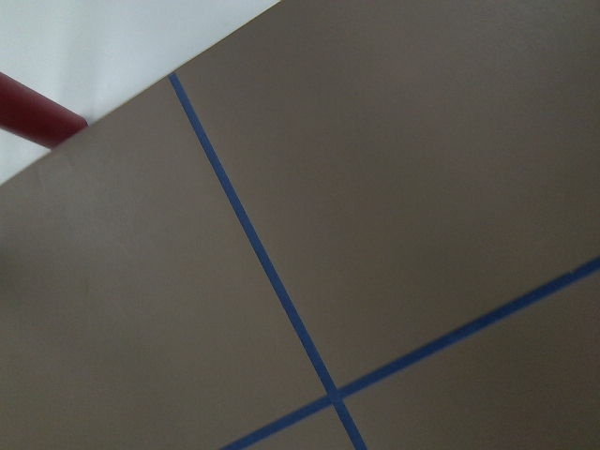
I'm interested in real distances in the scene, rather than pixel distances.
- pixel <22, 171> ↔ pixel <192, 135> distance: 23cm
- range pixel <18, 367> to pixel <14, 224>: 17cm
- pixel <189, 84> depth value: 50cm
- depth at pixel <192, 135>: 49cm
